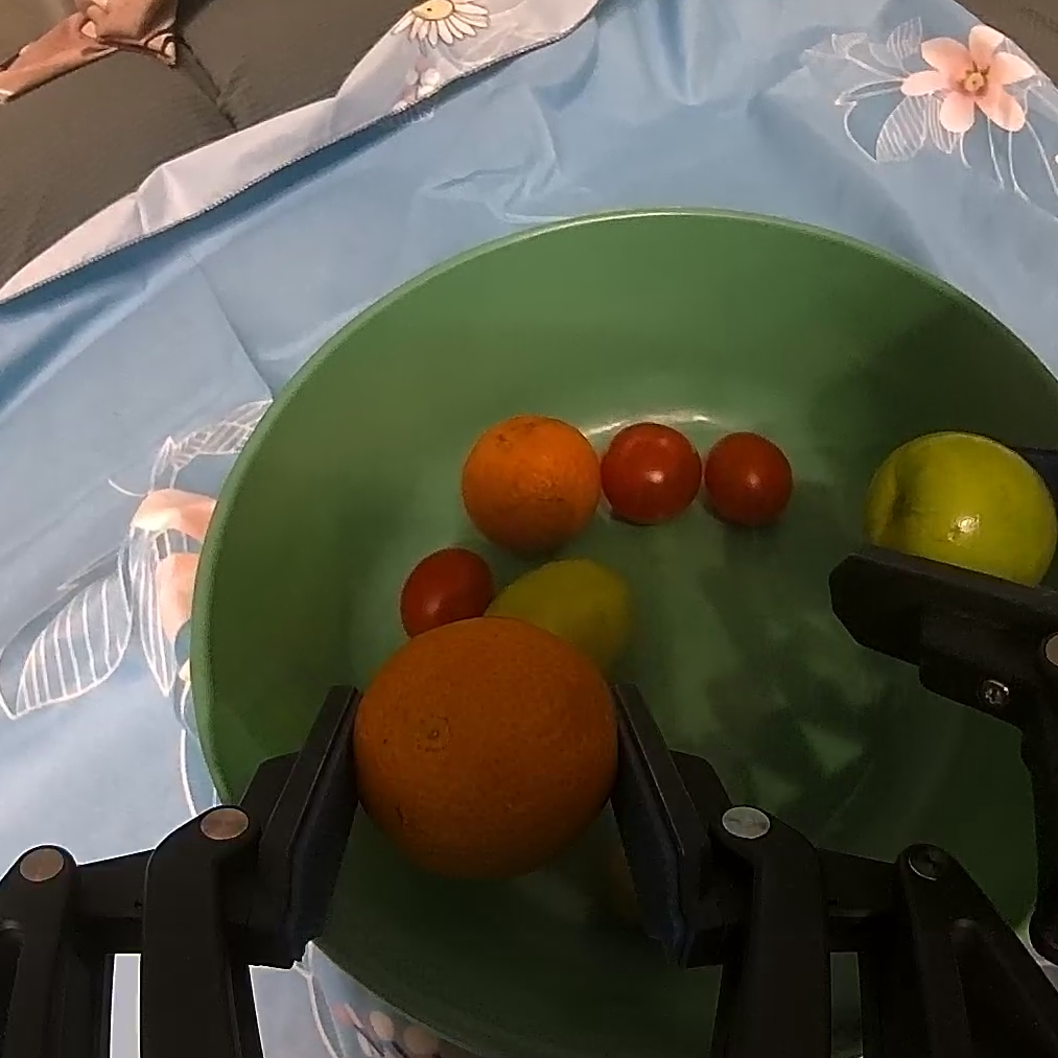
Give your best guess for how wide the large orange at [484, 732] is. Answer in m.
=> About 0.042 m, judging by the image.
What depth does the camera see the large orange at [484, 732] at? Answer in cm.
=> Somewhere near 9.2 cm.
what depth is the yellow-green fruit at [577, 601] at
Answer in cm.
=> Maybe 15.9 cm.
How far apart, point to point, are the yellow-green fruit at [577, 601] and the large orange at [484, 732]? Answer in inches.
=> I get 2.8 in.
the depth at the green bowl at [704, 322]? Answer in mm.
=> I'd say 186 mm.
